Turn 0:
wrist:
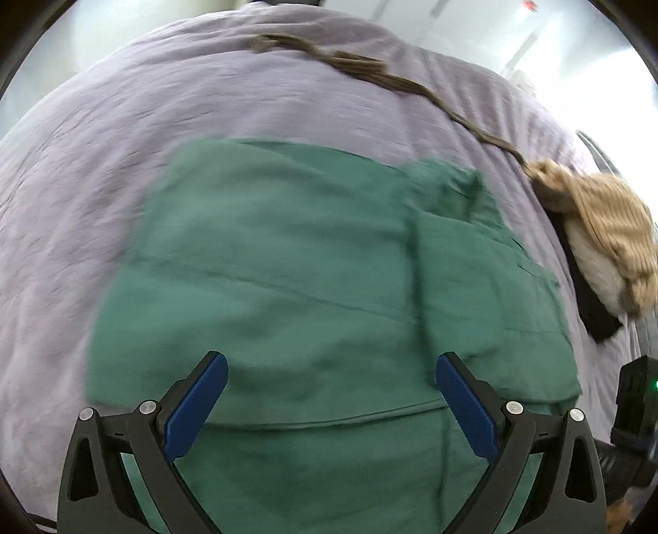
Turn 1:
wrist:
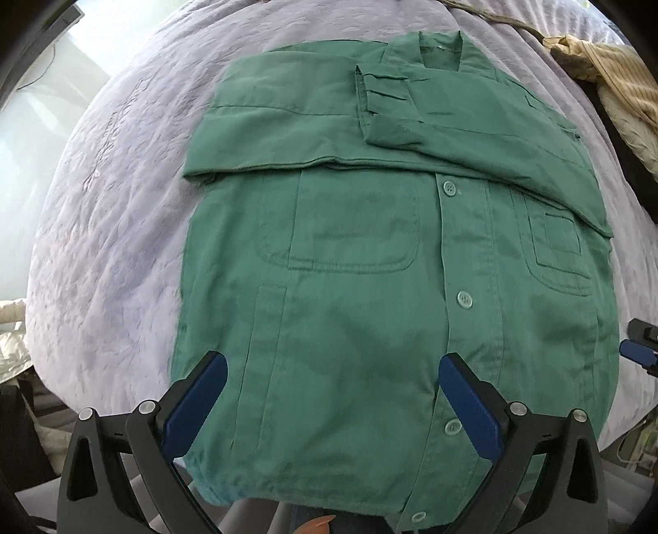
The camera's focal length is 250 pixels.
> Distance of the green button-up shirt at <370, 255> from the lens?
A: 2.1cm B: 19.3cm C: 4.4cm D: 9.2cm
B
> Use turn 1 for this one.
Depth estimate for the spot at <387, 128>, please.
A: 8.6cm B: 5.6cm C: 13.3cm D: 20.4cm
D
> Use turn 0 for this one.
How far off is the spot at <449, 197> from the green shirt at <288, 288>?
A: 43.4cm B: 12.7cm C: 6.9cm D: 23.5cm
D
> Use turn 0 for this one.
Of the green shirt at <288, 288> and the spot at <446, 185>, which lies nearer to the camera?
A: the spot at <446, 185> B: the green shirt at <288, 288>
B
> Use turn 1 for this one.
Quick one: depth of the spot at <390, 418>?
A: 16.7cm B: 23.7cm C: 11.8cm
A
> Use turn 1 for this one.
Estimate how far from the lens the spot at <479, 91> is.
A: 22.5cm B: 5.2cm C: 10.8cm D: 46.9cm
A
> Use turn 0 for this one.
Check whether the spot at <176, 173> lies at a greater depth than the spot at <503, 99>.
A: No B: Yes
A
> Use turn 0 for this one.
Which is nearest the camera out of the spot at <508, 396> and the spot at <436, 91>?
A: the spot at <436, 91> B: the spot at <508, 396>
B
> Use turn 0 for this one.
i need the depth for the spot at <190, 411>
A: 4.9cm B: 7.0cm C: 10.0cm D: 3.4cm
B
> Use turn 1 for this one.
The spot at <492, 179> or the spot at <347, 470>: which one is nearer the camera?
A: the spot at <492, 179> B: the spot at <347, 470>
B
